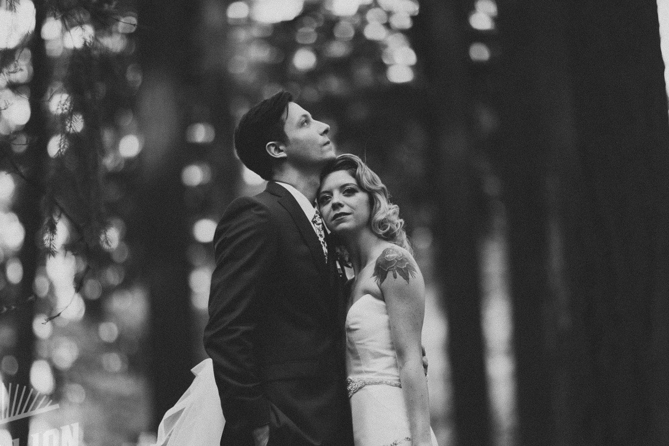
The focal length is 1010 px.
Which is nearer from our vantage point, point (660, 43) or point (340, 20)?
point (660, 43)

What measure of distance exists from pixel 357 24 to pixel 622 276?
23.7 feet

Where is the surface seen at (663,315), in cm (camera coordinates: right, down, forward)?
(203, 57, 624)

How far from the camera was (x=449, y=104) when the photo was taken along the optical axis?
1217cm

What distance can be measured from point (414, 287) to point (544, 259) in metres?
5.19

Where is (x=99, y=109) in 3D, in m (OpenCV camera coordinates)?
(-1.33, -0.64, 5.78)

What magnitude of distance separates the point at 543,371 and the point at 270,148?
574cm

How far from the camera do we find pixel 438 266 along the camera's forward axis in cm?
1295

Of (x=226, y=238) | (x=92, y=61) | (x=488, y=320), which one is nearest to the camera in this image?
(x=226, y=238)

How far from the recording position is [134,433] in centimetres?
2046

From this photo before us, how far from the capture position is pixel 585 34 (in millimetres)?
6913

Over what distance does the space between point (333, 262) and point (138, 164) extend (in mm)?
8088

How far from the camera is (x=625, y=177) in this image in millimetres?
6550

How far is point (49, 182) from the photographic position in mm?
6501

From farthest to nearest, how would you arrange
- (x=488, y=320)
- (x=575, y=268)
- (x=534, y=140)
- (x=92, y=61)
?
(x=488, y=320) → (x=534, y=140) → (x=575, y=268) → (x=92, y=61)

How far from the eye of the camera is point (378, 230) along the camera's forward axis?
14.2ft

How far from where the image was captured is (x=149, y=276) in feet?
33.0

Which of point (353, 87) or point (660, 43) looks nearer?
point (660, 43)

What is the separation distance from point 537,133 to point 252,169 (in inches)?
194

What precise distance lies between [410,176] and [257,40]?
8.88 ft

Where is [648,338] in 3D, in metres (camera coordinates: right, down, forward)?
(1.92, 0.71, 6.18)

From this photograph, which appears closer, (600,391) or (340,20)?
(600,391)

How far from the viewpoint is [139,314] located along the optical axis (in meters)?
19.0
